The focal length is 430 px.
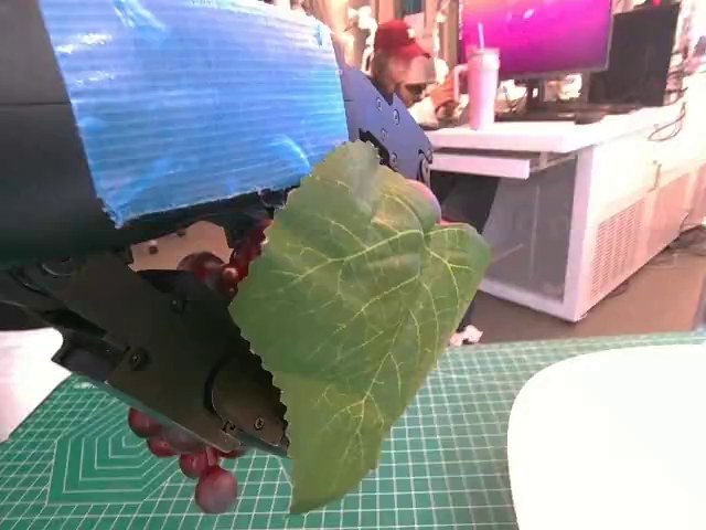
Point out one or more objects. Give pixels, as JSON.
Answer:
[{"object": "grapes", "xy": [204, 476]}]

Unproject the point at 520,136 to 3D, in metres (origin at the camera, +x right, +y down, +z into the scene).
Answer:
(0.560, -0.436, 1.429)

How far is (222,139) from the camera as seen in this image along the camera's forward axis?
0.066 m

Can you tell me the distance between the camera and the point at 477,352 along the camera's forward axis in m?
0.378

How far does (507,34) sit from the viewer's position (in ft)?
5.851

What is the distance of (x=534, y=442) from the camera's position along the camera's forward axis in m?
0.224

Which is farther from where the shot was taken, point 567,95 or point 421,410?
point 567,95

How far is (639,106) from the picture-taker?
5.568ft

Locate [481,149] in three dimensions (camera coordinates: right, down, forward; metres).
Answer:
(0.471, -0.428, 1.563)

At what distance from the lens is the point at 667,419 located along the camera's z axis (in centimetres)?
25.4

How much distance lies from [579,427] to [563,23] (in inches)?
73.54

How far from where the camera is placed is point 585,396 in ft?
0.829

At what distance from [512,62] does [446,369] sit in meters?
1.836

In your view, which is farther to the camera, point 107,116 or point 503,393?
point 503,393

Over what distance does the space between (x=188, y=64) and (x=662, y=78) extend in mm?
2091

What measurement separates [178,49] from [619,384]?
0.288 meters

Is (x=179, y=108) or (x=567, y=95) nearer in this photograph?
(x=179, y=108)

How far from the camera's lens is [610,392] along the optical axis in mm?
256
